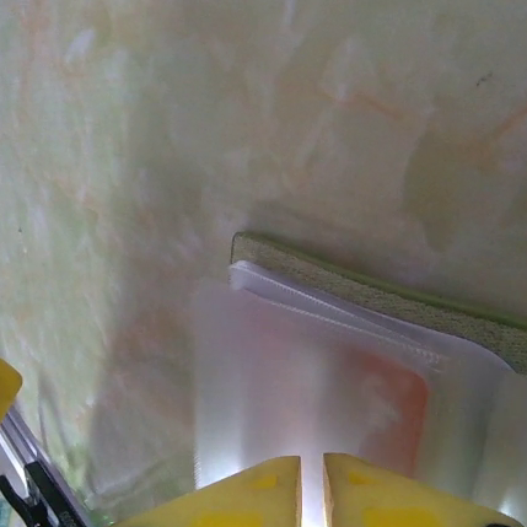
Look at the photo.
Which way should you move, and how far in each direction, so you point directly at the matte olive card holder at 398,305? A rough figure will do. Answer: Right 2cm, up 3cm
